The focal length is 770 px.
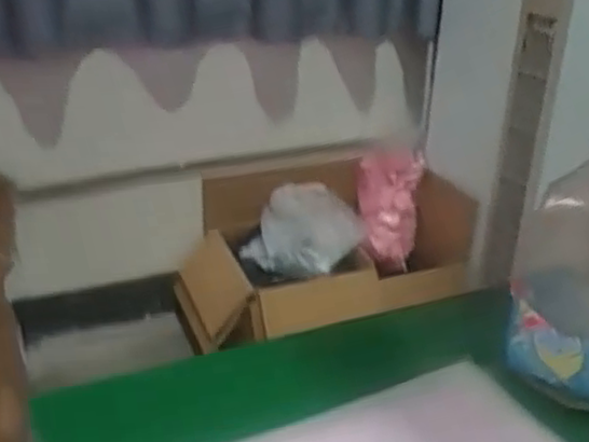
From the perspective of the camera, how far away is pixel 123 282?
1.983 meters

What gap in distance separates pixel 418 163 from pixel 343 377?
1.441m

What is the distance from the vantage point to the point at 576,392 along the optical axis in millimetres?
583

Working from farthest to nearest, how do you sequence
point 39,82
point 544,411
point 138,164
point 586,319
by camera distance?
1. point 138,164
2. point 39,82
3. point 544,411
4. point 586,319

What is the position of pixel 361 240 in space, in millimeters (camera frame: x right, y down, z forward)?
(174, 52, 1988)

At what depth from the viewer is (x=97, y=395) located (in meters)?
0.621

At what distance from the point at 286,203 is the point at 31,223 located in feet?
1.994

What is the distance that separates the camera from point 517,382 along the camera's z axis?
0.635 meters

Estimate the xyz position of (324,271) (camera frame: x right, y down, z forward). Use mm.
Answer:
(73, 123, 1885)

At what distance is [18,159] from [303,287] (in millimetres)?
702

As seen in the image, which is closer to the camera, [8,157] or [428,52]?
[8,157]

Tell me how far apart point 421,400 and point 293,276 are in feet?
4.183

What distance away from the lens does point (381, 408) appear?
581mm

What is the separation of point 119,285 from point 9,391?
2.103ft

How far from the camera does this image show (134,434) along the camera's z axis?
2.056ft

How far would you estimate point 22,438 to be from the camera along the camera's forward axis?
1377mm

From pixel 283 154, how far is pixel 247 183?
0.393ft

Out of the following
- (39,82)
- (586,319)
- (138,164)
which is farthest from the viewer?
(138,164)

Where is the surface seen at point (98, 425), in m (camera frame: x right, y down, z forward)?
(-0.158, 0.165, 0.622)

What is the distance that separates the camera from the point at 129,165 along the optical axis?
6.105 feet

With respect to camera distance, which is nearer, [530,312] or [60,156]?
[530,312]

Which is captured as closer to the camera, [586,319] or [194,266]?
[586,319]

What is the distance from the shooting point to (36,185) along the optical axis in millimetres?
1773
